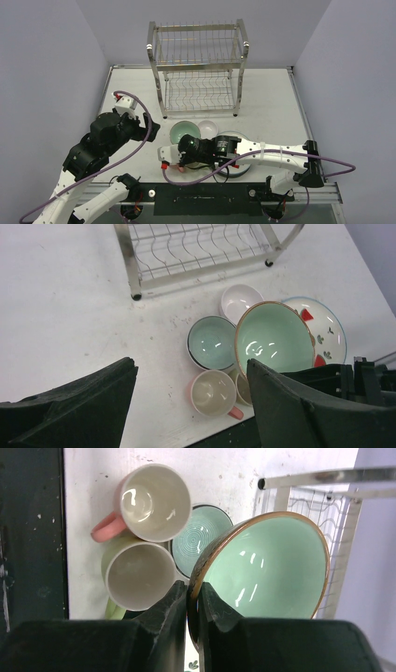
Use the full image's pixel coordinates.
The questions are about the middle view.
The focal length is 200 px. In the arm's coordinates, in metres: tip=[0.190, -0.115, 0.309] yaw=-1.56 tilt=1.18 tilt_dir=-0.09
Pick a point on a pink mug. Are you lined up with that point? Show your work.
Pink mug: at (213, 392)
Going straight down, the gripper lands at: (163, 384)
Error right in the image ~ 0.107 m
Error up in the image ~ -0.016 m
Image right, in the arm's axes = (cos(yaw), sin(yaw)) = (cos(-1.56), sin(-1.56)) = (0.011, -1.000)
Image up, in the arm's axes = (-sin(yaw), cos(yaw)) = (1.000, 0.011)
Move = error right * image right + error up * image up = 0.107 * (0.011, -1.000) + (-0.016) * (1.000, 0.011) = (-0.015, -0.107) m
New position = tip + move = (0.190, -0.115) + (-0.015, -0.107) = (0.175, -0.222) m
Distance to move = sqrt((-0.015)**2 + (-0.107)**2) = 0.108 m
Lined up (within 0.02 m)? 0.108 >= 0.02, so no
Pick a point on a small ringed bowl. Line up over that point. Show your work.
Small ringed bowl: at (213, 343)
Going straight down, the gripper lands at: (163, 384)
Error right in the image ~ 0.098 m
Error up in the image ~ 0.085 m
Image right, in the arm's axes = (cos(yaw), sin(yaw)) = (cos(-1.56), sin(-1.56)) = (0.011, -1.000)
Image up, in the arm's axes = (-sin(yaw), cos(yaw)) = (1.000, 0.011)
Move = error right * image right + error up * image up = 0.098 * (0.011, -1.000) + 0.085 * (1.000, 0.011) = (0.086, -0.097) m
New position = tip + move = (0.190, -0.115) + (0.086, -0.097) = (0.276, -0.212) m
Distance to move = sqrt(0.086**2 + (-0.097)**2) = 0.130 m
Lined up before moving (within 0.02 m)? 0.130 >= 0.02, so no
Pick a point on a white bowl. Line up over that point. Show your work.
White bowl: at (240, 301)
Going straight down, the gripper lands at: (163, 384)
Error right in the image ~ 0.182 m
Error up in the image ~ 0.209 m
Image right, in the arm's axes = (cos(yaw), sin(yaw)) = (cos(-1.56), sin(-1.56)) = (0.011, -1.000)
Image up, in the arm's axes = (-sin(yaw), cos(yaw)) = (1.000, 0.011)
Move = error right * image right + error up * image up = 0.182 * (0.011, -1.000) + 0.209 * (1.000, 0.011) = (0.211, -0.180) m
New position = tip + move = (0.190, -0.115) + (0.211, -0.180) = (0.401, -0.295) m
Distance to move = sqrt(0.211**2 + (-0.180)**2) = 0.277 m
Lined up before moving (within 0.02 m)? 0.277 >= 0.02, so no
